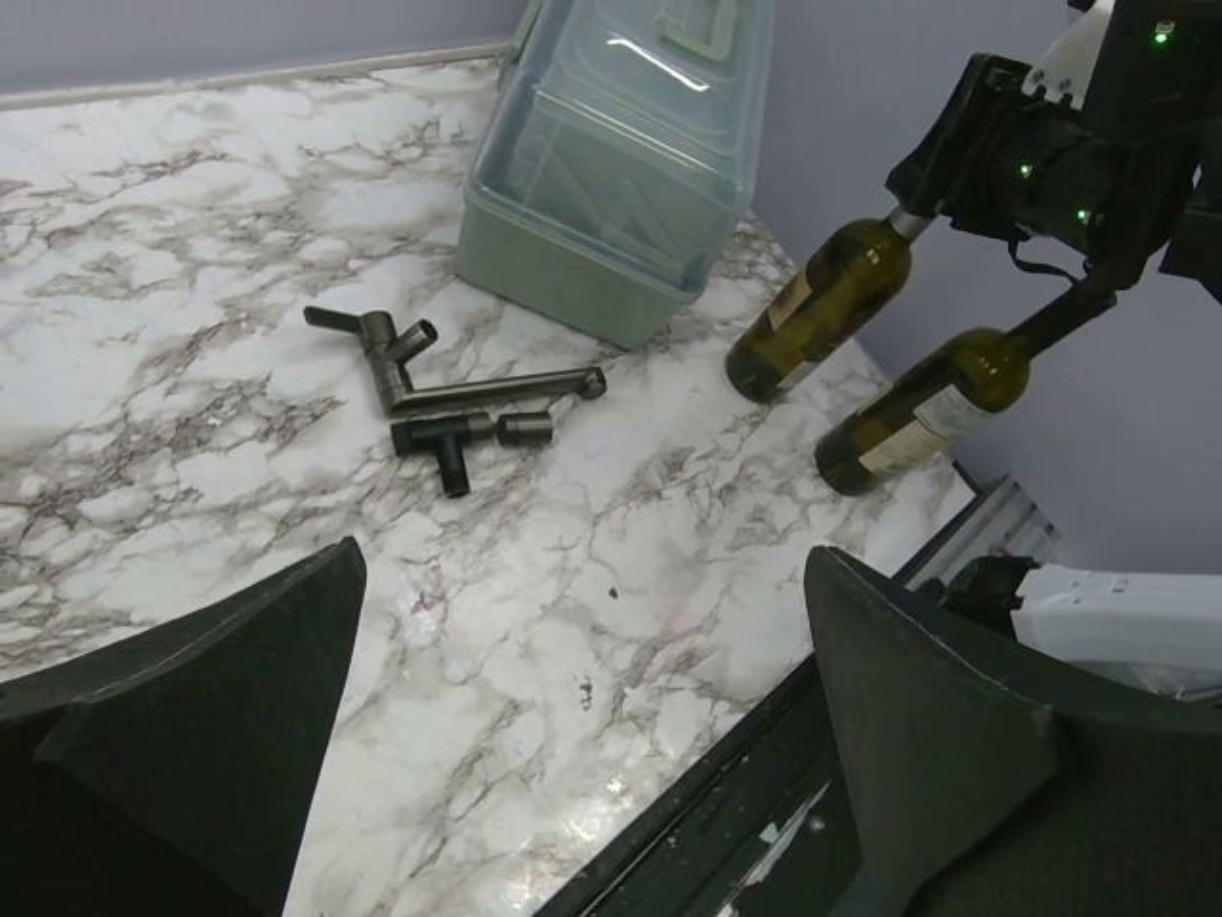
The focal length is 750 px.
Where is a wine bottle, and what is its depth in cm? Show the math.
Location: (974, 377)
Edge pixels: (942, 347), (988, 417)
Size in pixels = sqrt((988 - 942)^2 + (417 - 347)^2) = 84 px
Real size: about 6.9 cm
Distance from the camera = focal length * real size / size in pixels = 750 * 6.9 / 84 = 61.6 cm
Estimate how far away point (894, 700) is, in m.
0.104
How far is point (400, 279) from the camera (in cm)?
64.7
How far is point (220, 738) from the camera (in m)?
0.095
